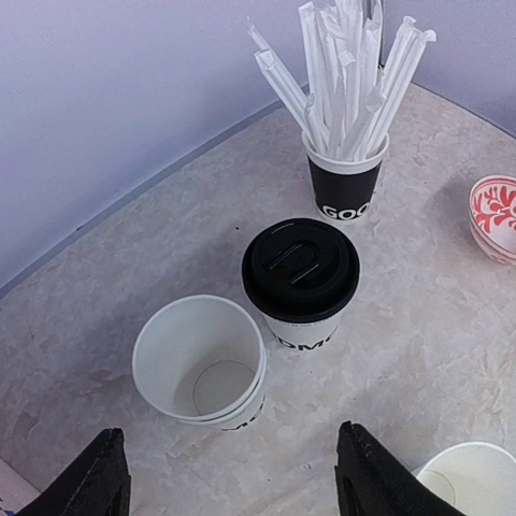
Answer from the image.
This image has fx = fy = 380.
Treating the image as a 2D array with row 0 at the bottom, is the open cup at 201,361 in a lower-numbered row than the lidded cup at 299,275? Yes.
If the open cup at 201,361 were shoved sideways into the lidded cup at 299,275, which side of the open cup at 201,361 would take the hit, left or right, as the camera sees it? Right.
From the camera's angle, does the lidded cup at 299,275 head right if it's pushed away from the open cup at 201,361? Yes.
